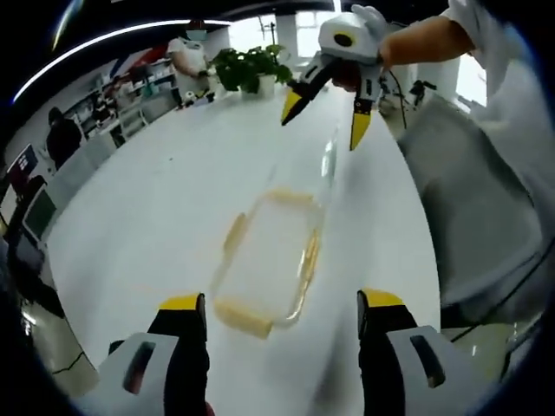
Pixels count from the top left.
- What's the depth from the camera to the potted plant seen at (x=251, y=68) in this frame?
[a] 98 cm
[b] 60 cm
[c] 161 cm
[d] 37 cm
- [b] 60 cm
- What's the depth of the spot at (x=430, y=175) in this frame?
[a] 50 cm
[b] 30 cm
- [b] 30 cm
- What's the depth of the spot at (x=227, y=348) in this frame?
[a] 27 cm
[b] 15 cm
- [b] 15 cm
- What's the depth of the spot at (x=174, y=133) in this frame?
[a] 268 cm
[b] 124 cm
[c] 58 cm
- [c] 58 cm
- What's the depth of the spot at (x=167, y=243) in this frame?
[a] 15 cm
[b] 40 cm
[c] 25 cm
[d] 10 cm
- [c] 25 cm
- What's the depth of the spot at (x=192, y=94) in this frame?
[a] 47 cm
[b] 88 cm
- [b] 88 cm
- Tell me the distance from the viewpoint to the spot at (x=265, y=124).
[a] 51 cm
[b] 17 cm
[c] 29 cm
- [a] 51 cm
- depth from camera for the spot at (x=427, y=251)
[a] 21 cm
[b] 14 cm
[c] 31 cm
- [a] 21 cm
